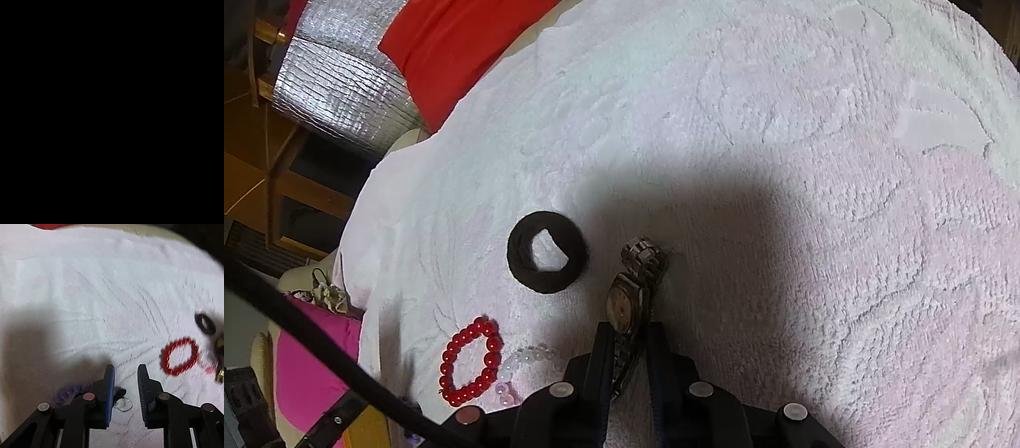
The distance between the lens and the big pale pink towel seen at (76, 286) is 0.224 meters.
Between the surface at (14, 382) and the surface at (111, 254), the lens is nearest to the surface at (14, 382).
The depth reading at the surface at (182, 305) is 0.231 meters.
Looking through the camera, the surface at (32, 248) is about 0.272 meters away.
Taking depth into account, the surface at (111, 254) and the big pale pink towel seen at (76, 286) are 0.118 meters apart.
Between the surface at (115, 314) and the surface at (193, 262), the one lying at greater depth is the surface at (193, 262).
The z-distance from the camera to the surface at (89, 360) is 0.172 meters.
